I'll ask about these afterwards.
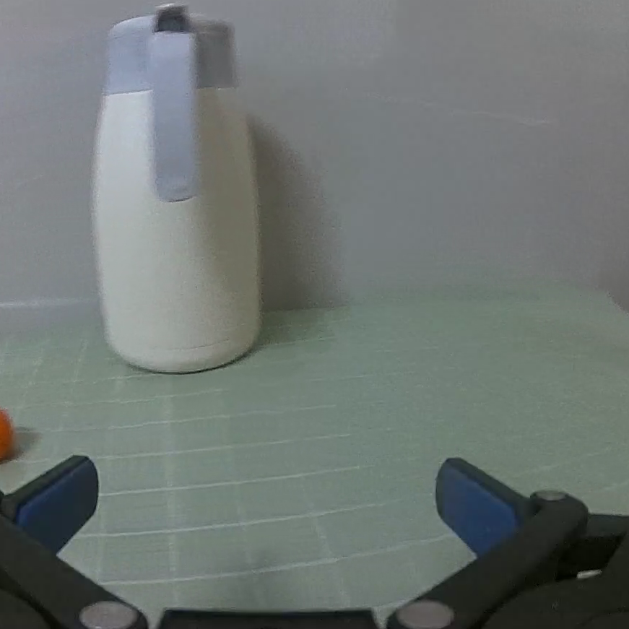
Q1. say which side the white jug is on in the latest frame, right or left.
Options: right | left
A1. left

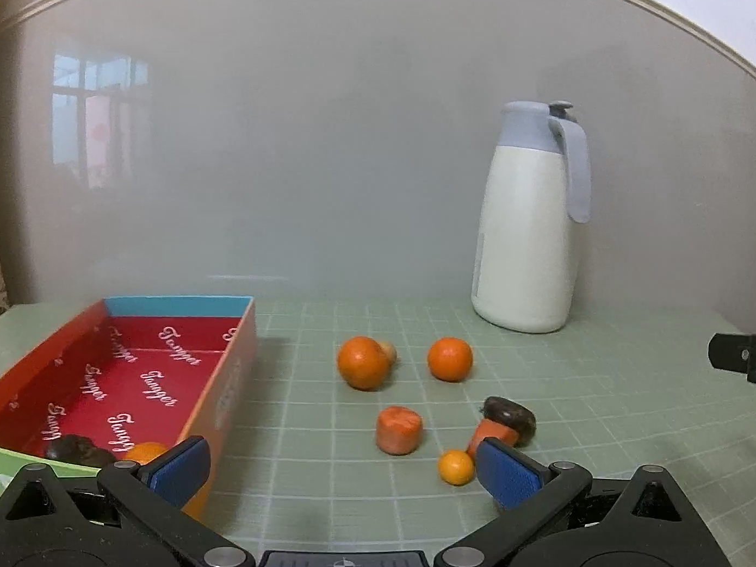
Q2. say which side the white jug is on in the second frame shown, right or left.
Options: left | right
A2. right

